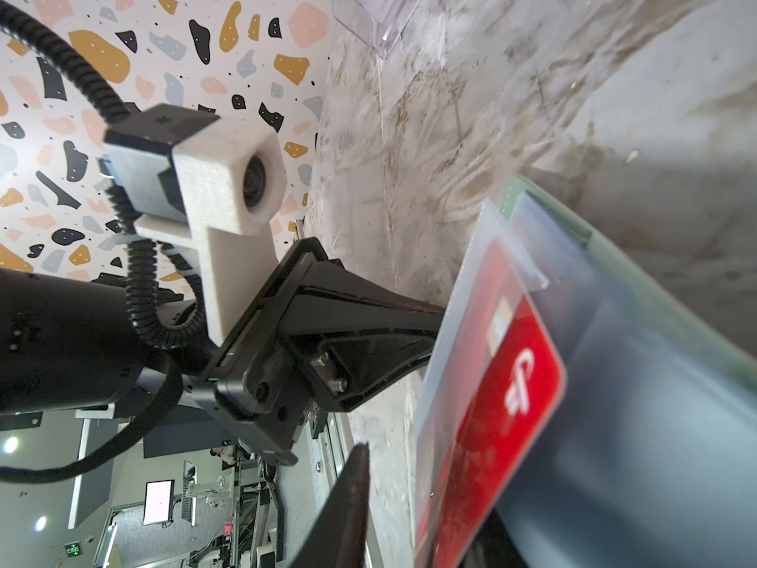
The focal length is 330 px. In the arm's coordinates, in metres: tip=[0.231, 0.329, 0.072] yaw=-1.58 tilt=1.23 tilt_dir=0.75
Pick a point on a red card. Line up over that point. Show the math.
Red card: pixel (473, 493)
Going straight down, the gripper lands at: (534, 441)
Error right in the image ≈ 0.030 m, after correcting for the viewing angle (in raw pixels, the point is left of the landing spot)
Error up in the image ≈ -0.001 m
Image right, in the arm's axes = (cos(yaw), sin(yaw)) = (cos(-1.58), sin(-1.58)) = (-0.009, -1.000)
Image up, in the arm's axes = (-sin(yaw), cos(yaw)) = (1.000, -0.009)
Move = error right × image right + error up × image up = 0.030 × (-0.009, -1.000) + (-0.001) × (1.000, -0.009) = (-0.001, -0.030) m
Target = tip + move = (0.231, 0.329) + (-0.001, -0.030) = (0.230, 0.299) m
Length of the move = √((-0.001)² + (-0.030)²) = 0.030 m
Lined up before the move (within 0.02 m)? 0.030 ≥ 0.02, so no
